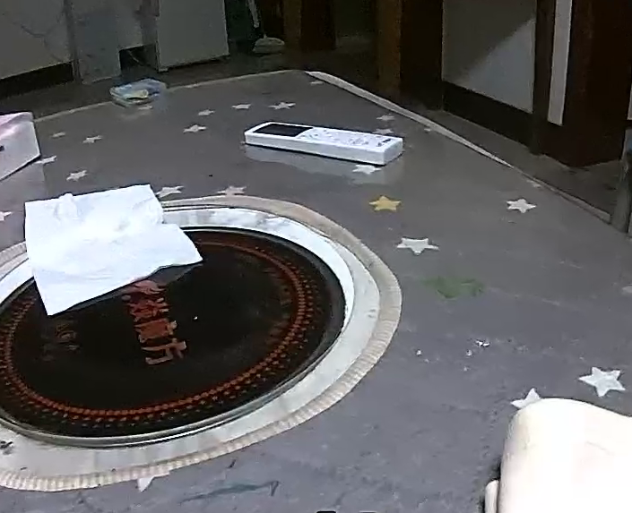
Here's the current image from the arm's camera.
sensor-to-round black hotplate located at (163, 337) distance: 15.2 inches
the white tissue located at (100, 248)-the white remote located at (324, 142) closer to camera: the white tissue
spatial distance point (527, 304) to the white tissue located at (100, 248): 12.0 inches
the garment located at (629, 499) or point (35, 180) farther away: point (35, 180)
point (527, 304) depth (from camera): 15.4 inches
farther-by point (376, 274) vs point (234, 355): 2.6 inches
